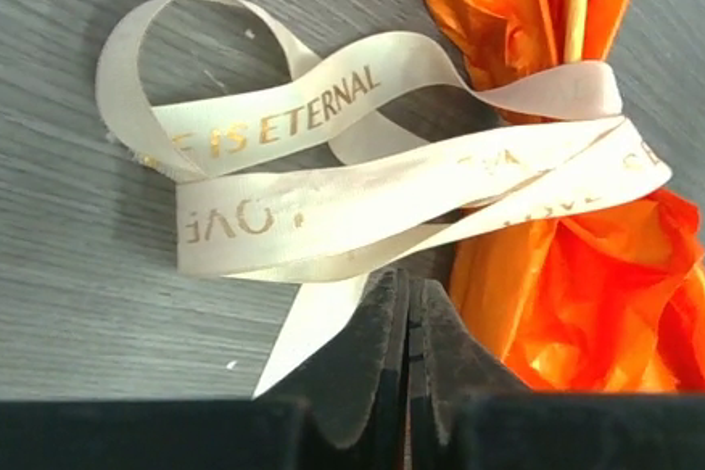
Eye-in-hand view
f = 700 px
In the photo, the orange paper seen at (585, 295) is found to the right of the gripper.
Ignoring sideways offset, the limp cream ribbon seen at (305, 227) is ahead of the fingertips along the tool axis by 1.1 in.
Moving straight along its axis, the tool tip reaches the level of the orange paper seen at (585, 295) after 2.6 in.
The lateral offset of the limp cream ribbon seen at (305, 227) from the gripper fingertips is 1.0 in left.
